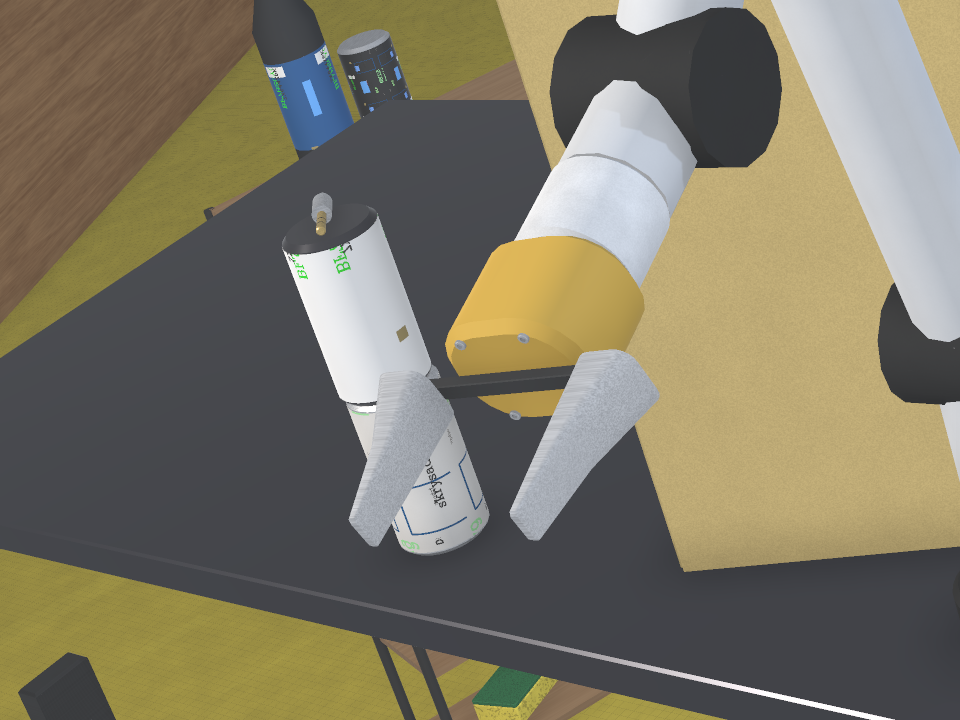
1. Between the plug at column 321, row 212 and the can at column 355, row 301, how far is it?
Approximately 0.06m.
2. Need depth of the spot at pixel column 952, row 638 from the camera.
The depth is 1.34m.
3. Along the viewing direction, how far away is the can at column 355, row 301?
Around 1.52m.
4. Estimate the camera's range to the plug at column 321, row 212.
About 1.53m from the camera.
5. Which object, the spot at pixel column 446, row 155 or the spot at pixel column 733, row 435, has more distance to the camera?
the spot at pixel column 446, row 155
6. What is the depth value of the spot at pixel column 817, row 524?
About 1.44m.
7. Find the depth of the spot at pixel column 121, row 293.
It's roughly 2.27m from the lens.
